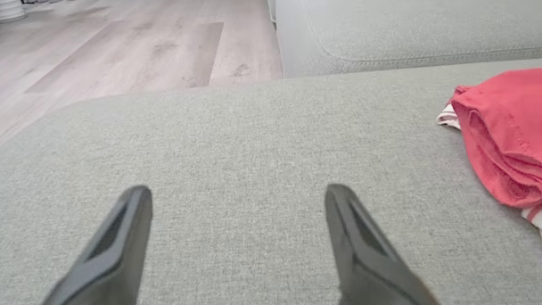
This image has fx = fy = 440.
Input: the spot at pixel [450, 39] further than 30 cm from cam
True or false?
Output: true
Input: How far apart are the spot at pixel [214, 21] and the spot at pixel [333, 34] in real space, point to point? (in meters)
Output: 1.803 m
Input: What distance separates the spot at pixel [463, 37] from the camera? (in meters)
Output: 0.645 m
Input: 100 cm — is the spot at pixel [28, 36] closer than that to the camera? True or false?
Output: false
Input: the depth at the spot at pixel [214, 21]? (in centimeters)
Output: 240.2 cm
